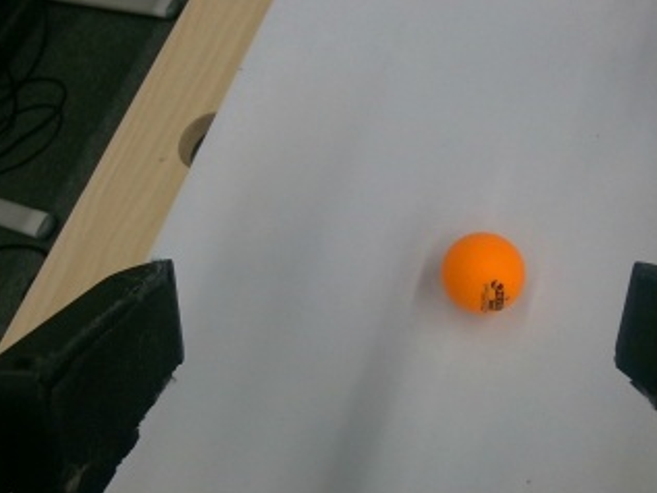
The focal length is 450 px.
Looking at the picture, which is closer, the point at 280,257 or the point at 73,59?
the point at 280,257

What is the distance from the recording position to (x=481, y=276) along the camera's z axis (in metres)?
0.203

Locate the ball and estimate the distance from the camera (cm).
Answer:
(483, 274), 20.3 cm

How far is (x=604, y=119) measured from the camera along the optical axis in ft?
0.826

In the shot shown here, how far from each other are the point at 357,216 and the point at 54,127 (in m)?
1.403

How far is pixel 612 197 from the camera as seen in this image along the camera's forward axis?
23.6 centimetres

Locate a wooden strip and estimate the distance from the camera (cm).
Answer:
[141,172], 34.9 cm

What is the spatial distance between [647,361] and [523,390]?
0.509 ft

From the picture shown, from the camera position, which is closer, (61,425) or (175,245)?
(61,425)

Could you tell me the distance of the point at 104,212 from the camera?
346 mm

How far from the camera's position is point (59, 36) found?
149.9 cm

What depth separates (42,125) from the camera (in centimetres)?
137.8

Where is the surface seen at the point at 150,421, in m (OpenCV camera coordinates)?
(-0.100, 0.099, 0.260)

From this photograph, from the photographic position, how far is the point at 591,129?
25.1 centimetres

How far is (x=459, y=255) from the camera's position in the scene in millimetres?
212

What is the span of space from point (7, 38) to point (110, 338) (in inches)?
76.61

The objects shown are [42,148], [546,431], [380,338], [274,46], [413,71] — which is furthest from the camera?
[42,148]

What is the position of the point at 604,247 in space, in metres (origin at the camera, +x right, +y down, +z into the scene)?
(0.146, 0.001, 0.229)

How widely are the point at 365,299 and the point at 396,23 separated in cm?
19.6
